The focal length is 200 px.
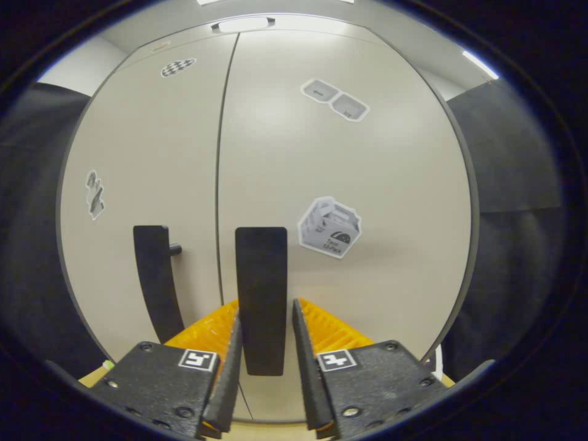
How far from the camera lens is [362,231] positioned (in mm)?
145

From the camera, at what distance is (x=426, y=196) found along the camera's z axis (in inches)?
5.87

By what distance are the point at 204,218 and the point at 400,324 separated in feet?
0.70

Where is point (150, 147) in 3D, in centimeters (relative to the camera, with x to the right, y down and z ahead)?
(-12.5, -7.7, 13.0)

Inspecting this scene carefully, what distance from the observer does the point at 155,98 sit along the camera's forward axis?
12.8 centimetres

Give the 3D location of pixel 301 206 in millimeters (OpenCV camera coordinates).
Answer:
(6, -12, 141)

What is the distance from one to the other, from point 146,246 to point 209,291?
0.07 m

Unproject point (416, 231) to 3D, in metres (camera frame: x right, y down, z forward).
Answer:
(0.108, 0.010, 0.149)

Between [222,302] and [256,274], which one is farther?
[222,302]

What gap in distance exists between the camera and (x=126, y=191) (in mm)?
128

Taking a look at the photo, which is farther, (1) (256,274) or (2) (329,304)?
(2) (329,304)

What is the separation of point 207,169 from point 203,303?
0.406 feet

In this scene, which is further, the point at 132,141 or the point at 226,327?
the point at 132,141

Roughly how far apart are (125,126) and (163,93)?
0.06 m

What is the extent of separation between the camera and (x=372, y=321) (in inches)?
5.85

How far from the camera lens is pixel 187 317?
0.14 m

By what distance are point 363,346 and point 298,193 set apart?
0.383 feet

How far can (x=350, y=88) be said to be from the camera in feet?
0.47

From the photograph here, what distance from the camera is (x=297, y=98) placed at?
0.14 metres

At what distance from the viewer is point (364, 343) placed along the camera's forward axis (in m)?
0.07

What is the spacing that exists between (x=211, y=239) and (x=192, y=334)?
0.08m
